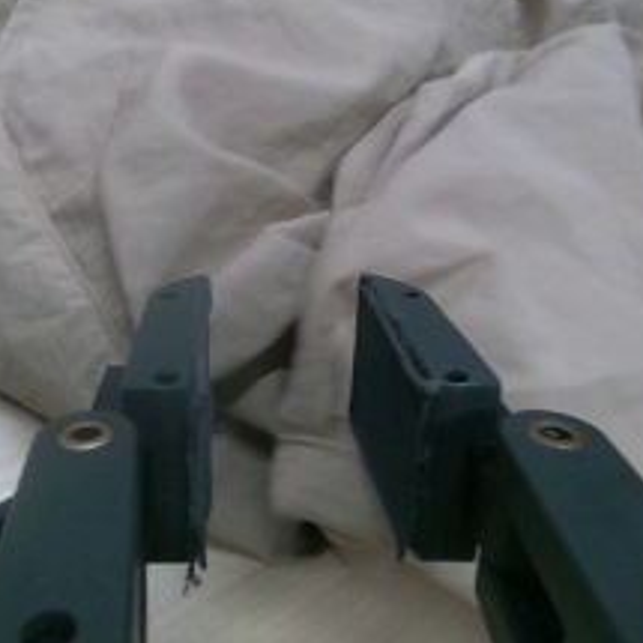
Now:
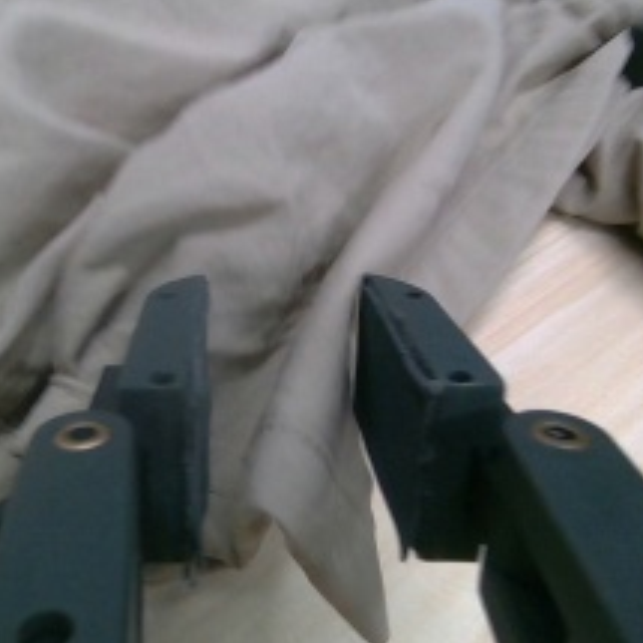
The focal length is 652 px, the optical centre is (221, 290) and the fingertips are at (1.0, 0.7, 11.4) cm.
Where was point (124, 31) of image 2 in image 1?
[256, 63]
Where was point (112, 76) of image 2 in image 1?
[251, 105]
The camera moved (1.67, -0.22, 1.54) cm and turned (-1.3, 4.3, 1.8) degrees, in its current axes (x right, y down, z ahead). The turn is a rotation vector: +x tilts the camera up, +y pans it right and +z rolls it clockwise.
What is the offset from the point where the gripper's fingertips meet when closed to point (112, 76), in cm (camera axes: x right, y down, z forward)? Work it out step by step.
Same point in image 1: (251, 105)
Lens distortion: small
Without the rotation = (251, 105) rotated by (1.3, -4.3, -1.8) degrees = (196, 89)
Parallax in x = 196 - 112 = 84 px
Pixels from centre = 196 - 221 = -25 px
Depth = (focal length * move right - pixels from centre * move ahead) / parallax = (652 * 1.67 - (-25) * 1.54) / 84 = (1088.84 - (-38.5)) / 84 = 1127.34 / 84 = 13.4 cm
Right of the camera = (x - centre x) * depth / focal length = (112 - 221) * 13.4 / 652 = -2.2 cm
Down from the camera = (y - centre y) * depth / focal length = (76 - 290) * 13.4 / 652 = -4.4 cm
From the fingertips = (right, down, depth) - fingertips = (-2.2, -4.4, 13.4) - (1.0, 0.7, 11.4) = (-3.2, -5.1, 2.0) cm
Would closing now pinch that exact spot? no
